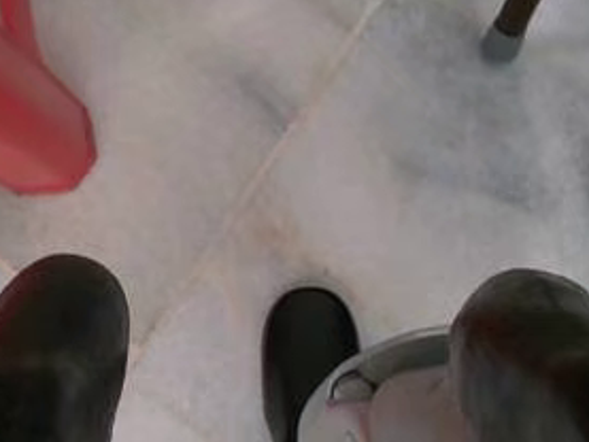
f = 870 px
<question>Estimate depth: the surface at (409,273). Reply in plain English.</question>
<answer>About 638 mm from the camera.</answer>
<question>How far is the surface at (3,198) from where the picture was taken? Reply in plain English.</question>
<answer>636 mm or so.</answer>
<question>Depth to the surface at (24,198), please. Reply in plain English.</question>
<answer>Maybe 637 mm.</answer>
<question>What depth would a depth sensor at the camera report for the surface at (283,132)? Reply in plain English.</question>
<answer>The depth is 645 mm.</answer>
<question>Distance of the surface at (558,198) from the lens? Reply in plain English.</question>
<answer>The surface at (558,198) sits about 646 mm away.</answer>
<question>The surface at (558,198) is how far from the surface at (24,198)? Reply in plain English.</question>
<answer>Best guess: 397 mm.</answer>
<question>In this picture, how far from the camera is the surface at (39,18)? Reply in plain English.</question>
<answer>Approximately 647 mm.</answer>
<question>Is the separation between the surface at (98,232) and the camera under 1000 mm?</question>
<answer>yes</answer>
